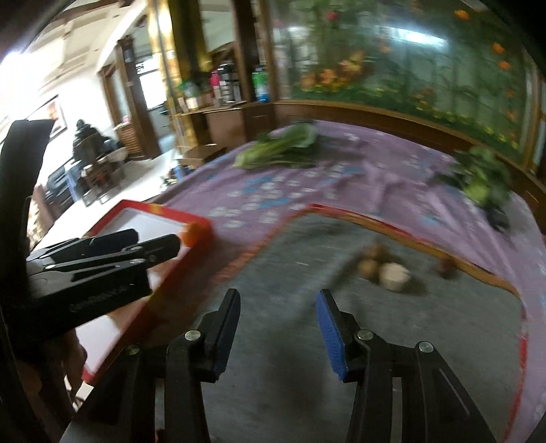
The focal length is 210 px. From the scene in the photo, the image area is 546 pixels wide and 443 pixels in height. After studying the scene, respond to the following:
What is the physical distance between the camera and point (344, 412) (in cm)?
12.1

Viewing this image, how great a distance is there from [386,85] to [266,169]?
3.787ft

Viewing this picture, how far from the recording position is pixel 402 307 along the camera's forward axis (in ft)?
0.594

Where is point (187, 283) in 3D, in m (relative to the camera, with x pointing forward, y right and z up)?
(0.233, -0.106, -0.050)

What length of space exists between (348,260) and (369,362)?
0.175 m

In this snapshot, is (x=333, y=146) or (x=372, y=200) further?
(x=333, y=146)

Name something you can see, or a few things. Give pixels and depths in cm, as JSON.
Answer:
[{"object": "grey tray", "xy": [273, 273], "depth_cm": 23.2}]

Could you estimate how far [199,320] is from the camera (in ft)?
0.642

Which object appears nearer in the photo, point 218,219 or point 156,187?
point 218,219

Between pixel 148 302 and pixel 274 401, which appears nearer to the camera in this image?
pixel 274 401

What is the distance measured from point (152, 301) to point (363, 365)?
0.209 metres

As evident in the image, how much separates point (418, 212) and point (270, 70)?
1.444 metres

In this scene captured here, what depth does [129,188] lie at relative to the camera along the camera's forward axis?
2.359 meters

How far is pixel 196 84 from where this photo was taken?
1.484 m

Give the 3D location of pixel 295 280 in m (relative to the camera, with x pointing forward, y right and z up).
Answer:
(0.222, 0.021, -0.041)

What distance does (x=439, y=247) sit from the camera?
21.8cm

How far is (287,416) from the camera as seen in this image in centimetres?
12.7

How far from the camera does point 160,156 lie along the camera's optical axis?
3066mm
